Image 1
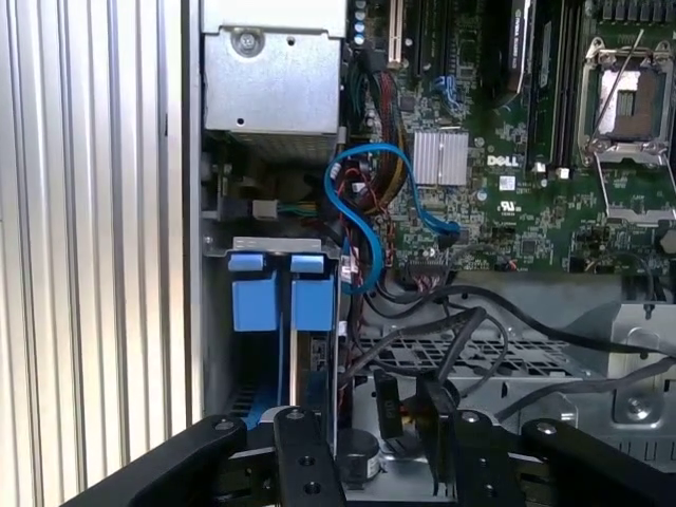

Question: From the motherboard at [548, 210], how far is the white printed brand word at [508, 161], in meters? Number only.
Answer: 0.056

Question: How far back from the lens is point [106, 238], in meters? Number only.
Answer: 0.353

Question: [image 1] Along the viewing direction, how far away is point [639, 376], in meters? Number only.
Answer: 0.250

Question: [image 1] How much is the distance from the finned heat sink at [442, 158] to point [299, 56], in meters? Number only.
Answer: 0.178

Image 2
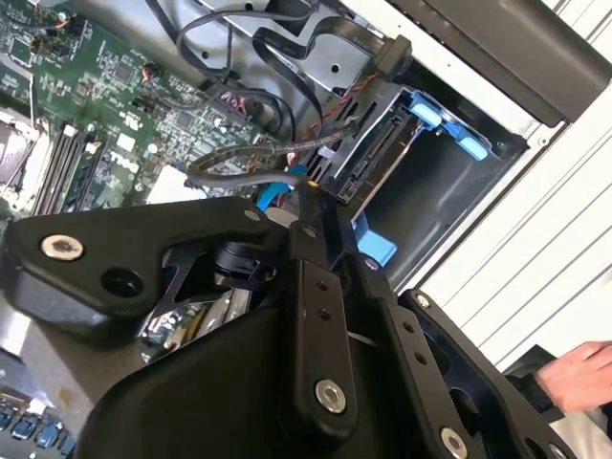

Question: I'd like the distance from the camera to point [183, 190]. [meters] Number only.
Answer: 0.347

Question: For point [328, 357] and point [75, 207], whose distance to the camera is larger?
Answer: point [75, 207]

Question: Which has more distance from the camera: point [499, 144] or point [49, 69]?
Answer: point [49, 69]

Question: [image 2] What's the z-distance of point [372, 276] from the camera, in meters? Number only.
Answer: 0.120

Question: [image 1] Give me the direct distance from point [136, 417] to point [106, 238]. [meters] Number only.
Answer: 0.160

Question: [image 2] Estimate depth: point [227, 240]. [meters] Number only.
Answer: 0.101

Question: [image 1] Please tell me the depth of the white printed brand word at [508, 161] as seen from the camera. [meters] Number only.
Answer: 0.346

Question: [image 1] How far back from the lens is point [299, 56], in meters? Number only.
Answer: 0.191

